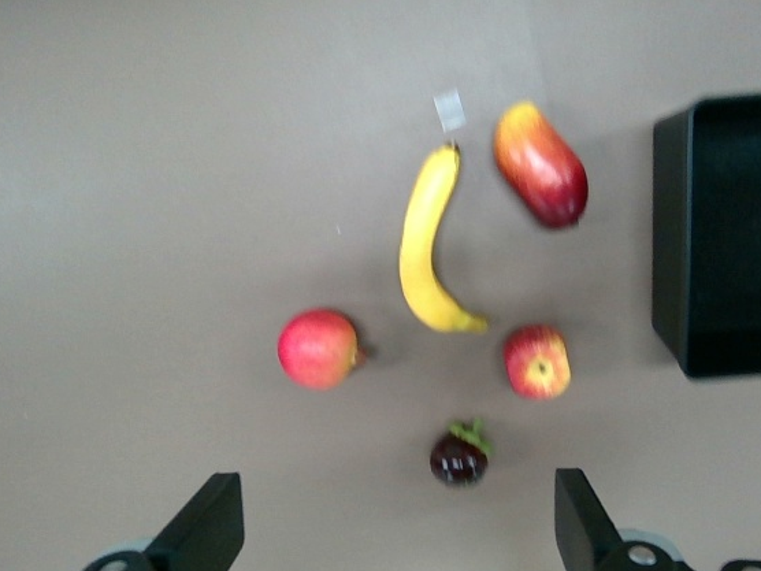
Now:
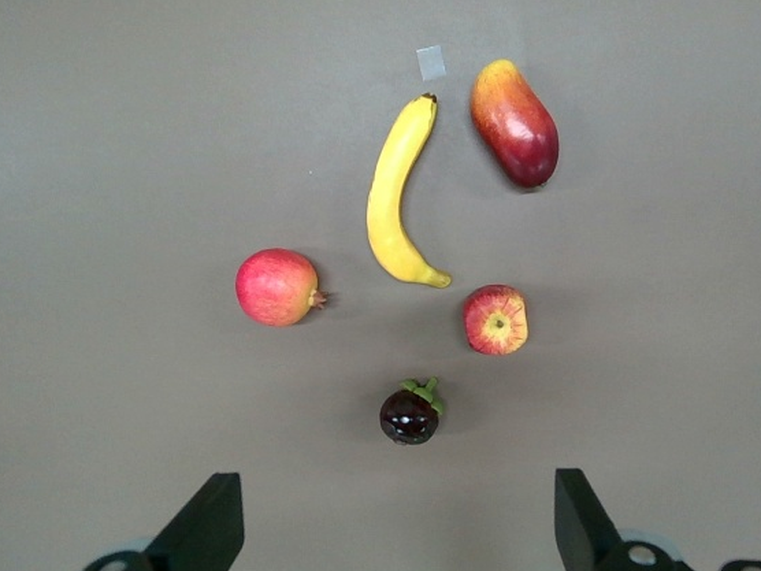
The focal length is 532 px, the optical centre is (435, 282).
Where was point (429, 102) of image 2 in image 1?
[452, 153]
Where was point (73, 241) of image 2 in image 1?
[113, 317]
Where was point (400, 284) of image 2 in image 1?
[439, 334]
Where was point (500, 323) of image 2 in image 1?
[542, 368]
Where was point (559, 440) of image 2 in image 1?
[607, 466]
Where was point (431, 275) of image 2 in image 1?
[469, 322]
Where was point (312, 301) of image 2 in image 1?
[354, 361]
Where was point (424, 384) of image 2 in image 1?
[471, 425]
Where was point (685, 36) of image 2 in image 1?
[710, 56]
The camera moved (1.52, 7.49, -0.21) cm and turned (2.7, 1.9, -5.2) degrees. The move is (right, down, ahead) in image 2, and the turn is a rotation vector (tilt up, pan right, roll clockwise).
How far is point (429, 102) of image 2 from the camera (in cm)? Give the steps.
In image 1: (452, 153)
Lens distortion: small
Corrected for the turn = (452, 153) rotated by (-2.7, -1.9, 5.2) degrees = (445, 181)
Parallax in y = 181 - 102 = 79 px
Pixels from centre = 181 - 282 = -101 px
Depth = (focal length * move down - pixels from centre * move ahead) / parallax = (532 * 7.49 - (-101) * (-0.21)) / 79 = (3984.68 - 21.21) / 79 = 3963.47 / 79 = 50.2 cm
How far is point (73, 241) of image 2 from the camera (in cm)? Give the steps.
In image 1: (113, 317)
Lens distortion: small
Corrected for the turn = (113, 317) rotated by (-2.7, -1.9, 5.2) degrees = (84, 312)
Parallax in y = 312 - 241 = 71 px
Pixels from centre = 312 - 282 = 30 px
Depth = (focal length * move down - pixels from centre * move ahead) / parallax = (532 * 7.49 - 30 * (-0.21)) / 71 = (3984.68 - (-6.3)) / 71 = 3990.98 / 71 = 56.2 cm
